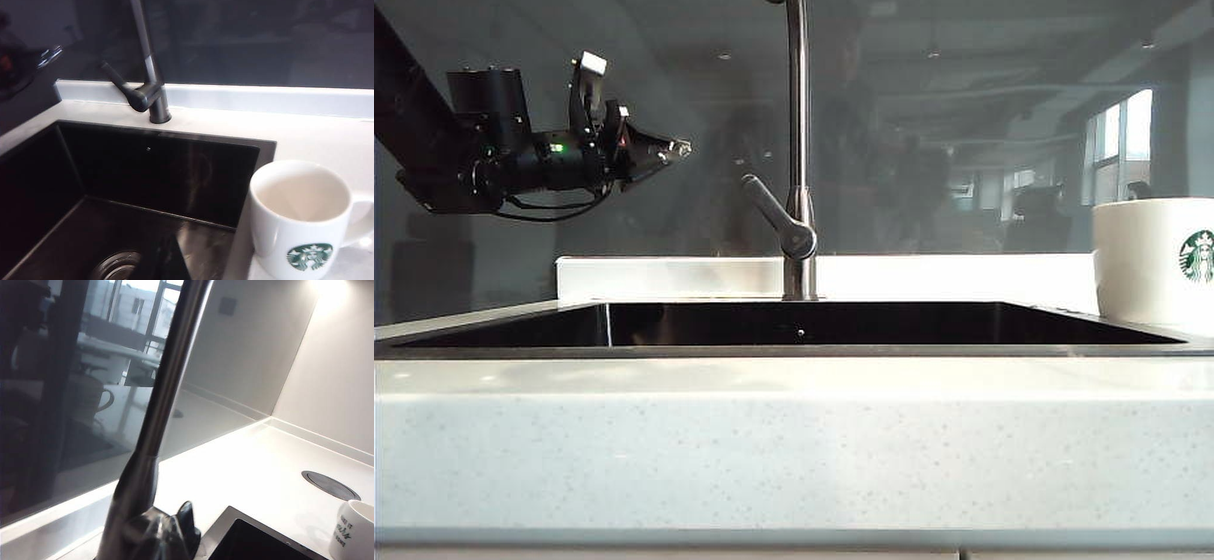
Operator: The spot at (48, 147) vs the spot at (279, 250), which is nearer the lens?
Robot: spot at (279, 250)
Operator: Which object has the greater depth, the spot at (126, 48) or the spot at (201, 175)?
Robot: spot at (126, 48)
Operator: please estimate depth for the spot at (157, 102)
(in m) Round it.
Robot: 0.56
